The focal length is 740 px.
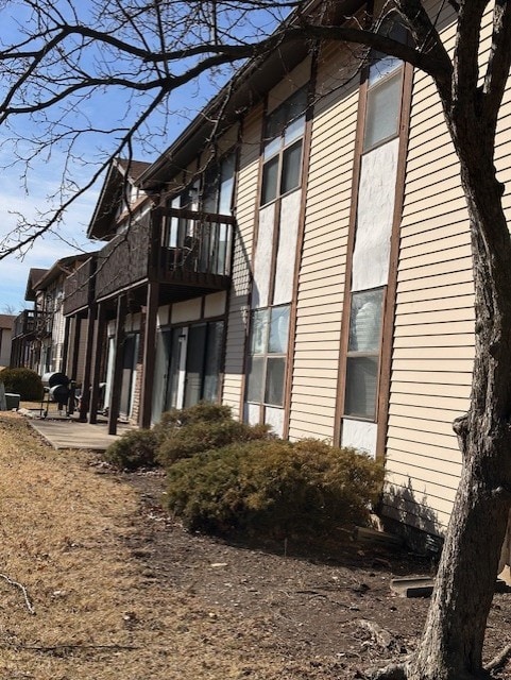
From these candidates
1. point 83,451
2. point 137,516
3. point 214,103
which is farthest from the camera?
point 83,451

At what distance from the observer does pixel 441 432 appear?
687 centimetres

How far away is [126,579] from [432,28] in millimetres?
4197

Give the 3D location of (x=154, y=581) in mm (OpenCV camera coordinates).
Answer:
(-748, 1791, 5492)

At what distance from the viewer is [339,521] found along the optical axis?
23.2 feet

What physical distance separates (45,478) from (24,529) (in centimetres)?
289

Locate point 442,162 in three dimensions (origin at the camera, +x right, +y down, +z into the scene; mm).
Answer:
(1819, -1731, 7211)

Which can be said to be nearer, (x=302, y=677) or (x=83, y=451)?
(x=302, y=677)

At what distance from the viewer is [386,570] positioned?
642 centimetres

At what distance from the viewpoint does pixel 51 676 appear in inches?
145

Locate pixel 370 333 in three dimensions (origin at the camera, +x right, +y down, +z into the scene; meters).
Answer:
(1.31, -0.08, 8.45)

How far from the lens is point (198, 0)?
3881 millimetres

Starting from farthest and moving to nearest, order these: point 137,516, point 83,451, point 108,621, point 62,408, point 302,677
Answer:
point 62,408
point 83,451
point 137,516
point 108,621
point 302,677

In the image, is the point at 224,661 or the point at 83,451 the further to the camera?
the point at 83,451

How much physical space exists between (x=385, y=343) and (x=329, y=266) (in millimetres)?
2001

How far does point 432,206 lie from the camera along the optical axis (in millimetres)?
7324

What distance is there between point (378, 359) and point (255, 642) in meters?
4.32

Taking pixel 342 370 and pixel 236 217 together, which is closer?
pixel 342 370

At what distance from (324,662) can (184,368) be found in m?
12.3

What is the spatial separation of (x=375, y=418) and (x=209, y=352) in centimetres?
698

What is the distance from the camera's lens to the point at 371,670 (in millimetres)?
3855

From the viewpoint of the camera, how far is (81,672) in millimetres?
3770

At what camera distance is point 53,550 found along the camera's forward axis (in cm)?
623
